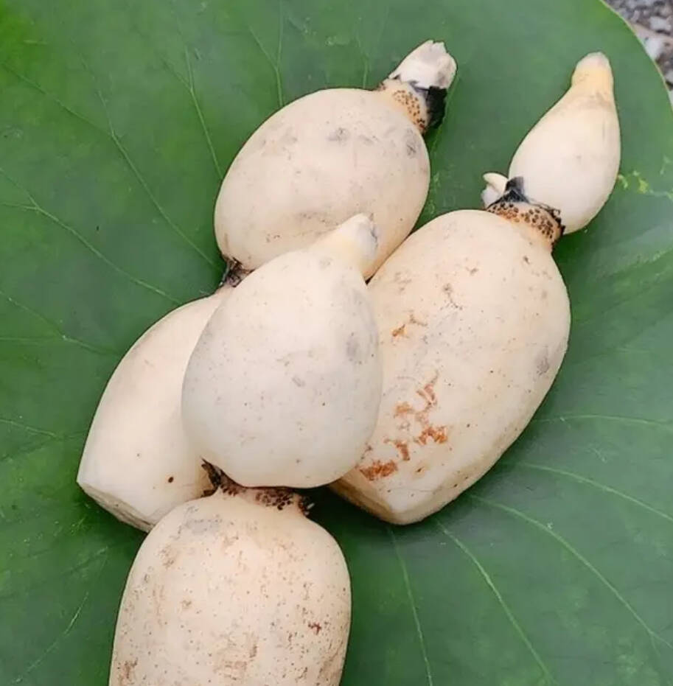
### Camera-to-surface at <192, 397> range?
548 millimetres.

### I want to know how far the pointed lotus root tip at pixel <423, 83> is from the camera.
663 millimetres.

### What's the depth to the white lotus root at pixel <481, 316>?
592 millimetres.

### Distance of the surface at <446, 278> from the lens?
599 millimetres.

